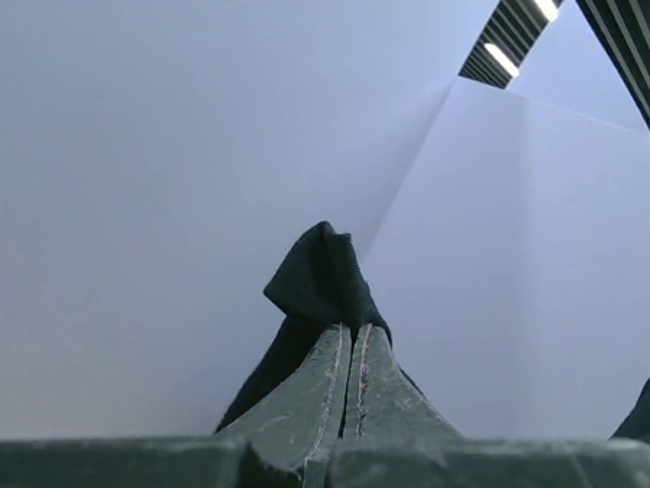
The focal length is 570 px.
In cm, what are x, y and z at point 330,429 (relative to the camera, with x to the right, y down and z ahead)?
(0.1, 2.7, 8.0)

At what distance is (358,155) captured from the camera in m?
1.09

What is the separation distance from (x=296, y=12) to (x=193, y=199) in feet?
1.07

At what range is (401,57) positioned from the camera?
1.08 meters

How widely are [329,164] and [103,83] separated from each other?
0.42 m

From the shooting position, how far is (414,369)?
109.5cm

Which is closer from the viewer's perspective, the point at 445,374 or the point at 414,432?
the point at 414,432

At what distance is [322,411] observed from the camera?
0.09 metres

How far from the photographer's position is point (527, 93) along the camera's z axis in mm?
1158

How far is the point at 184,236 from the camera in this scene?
92.6cm

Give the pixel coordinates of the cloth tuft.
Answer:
[322,278]

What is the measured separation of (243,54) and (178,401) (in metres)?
0.63

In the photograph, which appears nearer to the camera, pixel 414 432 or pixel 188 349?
pixel 414 432

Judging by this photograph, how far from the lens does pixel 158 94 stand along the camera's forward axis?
2.650 ft

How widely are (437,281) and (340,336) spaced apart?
100.4 centimetres

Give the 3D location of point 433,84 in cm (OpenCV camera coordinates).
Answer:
(22.7, -33.1, 117.7)

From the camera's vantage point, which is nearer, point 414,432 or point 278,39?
point 414,432

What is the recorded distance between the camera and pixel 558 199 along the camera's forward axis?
1010mm
